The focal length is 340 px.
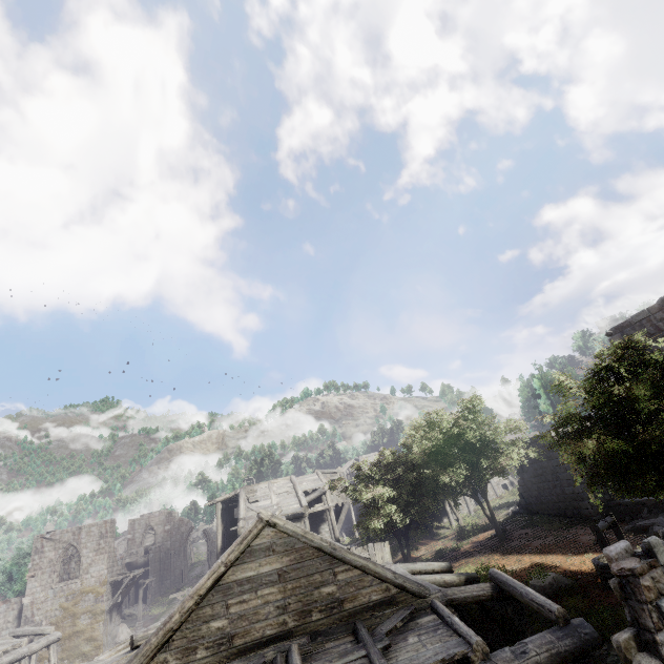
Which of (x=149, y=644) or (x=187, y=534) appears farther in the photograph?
(x=187, y=534)

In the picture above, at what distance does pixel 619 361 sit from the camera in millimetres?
11181

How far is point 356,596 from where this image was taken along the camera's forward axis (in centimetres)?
952

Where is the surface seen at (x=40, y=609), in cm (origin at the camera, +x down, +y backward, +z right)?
(2361, -2811, -2463)

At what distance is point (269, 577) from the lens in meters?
9.41

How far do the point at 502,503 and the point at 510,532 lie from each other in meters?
10.7

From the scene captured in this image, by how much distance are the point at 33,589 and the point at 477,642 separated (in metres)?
38.8

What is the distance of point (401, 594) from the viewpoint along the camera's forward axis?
382 inches

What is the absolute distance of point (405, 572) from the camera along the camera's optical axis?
41.7ft

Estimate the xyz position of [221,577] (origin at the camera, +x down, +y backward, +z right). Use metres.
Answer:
(6.82, -9.22, -3.07)

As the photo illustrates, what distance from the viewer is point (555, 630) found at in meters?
8.06

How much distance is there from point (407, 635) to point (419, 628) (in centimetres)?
40

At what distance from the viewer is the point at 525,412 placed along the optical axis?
2210 inches

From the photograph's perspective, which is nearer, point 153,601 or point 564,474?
point 564,474

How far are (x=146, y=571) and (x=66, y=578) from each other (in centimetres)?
1920

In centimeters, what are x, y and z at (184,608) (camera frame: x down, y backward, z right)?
(729, -873, -387)

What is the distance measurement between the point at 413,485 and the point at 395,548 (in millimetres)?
11920

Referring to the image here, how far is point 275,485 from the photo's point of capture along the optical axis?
29917 mm

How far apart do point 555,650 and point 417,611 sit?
3.28 m

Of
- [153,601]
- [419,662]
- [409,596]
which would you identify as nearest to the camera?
[419,662]

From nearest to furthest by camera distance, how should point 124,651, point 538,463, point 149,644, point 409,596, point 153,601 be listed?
1. point 149,644
2. point 409,596
3. point 124,651
4. point 538,463
5. point 153,601

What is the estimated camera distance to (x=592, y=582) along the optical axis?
1306 cm

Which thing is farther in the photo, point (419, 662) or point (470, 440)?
point (470, 440)
